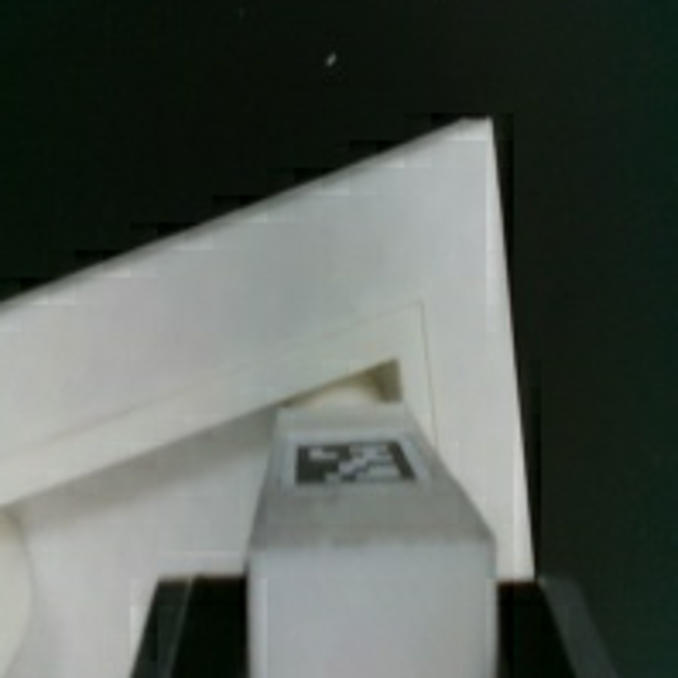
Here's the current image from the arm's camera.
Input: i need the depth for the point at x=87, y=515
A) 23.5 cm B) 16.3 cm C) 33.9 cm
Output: B) 16.3 cm
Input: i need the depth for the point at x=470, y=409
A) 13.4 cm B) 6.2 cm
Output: A) 13.4 cm
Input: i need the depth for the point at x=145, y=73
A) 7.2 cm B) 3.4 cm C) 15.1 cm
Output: C) 15.1 cm
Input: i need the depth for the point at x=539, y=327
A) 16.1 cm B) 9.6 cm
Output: A) 16.1 cm
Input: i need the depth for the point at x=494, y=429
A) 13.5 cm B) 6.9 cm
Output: A) 13.5 cm
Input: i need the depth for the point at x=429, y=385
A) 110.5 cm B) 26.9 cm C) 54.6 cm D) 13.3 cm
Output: D) 13.3 cm
